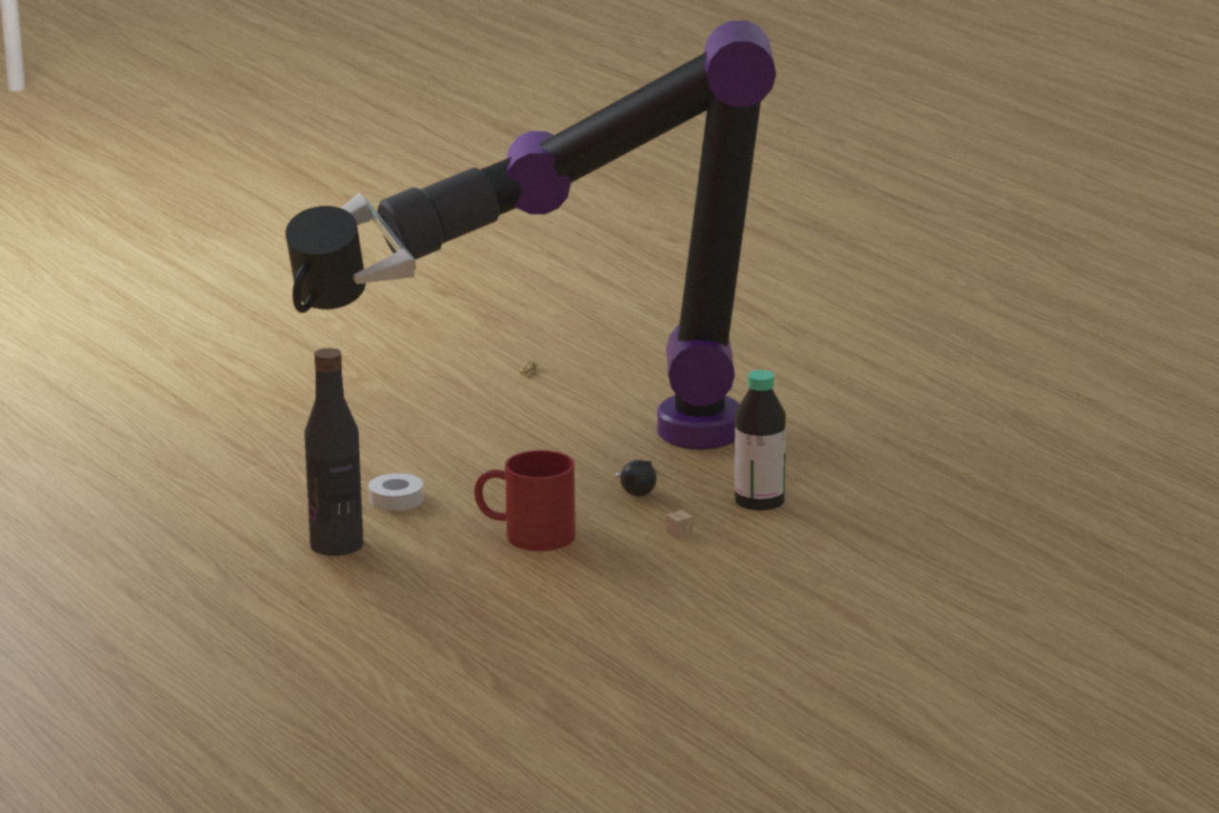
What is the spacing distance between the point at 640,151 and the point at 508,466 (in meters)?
1.364

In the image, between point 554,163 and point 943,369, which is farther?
point 943,369

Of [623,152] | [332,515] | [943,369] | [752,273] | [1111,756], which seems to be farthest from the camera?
[752,273]

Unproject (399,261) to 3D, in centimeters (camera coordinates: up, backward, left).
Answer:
(16.9, -366.7, 24.4)

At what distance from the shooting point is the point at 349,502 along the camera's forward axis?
3.474 meters

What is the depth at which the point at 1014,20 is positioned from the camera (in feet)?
17.783

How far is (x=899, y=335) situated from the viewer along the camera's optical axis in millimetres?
4082

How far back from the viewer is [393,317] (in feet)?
13.642

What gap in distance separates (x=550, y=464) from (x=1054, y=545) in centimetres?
56.9

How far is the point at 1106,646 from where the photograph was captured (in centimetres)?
327.5

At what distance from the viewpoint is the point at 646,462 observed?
3.619 meters

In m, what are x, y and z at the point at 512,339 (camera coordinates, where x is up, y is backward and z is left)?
(0.087, -4.083, 0.125)

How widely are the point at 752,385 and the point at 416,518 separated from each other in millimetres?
411

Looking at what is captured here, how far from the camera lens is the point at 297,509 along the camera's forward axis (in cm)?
360.6

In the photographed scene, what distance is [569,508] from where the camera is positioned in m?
3.499

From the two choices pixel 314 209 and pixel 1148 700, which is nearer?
pixel 1148 700

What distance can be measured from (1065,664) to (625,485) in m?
0.611

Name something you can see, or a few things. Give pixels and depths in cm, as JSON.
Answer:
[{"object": "ball", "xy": [638, 478], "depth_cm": 360.4}, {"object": "bottle", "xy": [760, 446], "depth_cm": 356.0}]
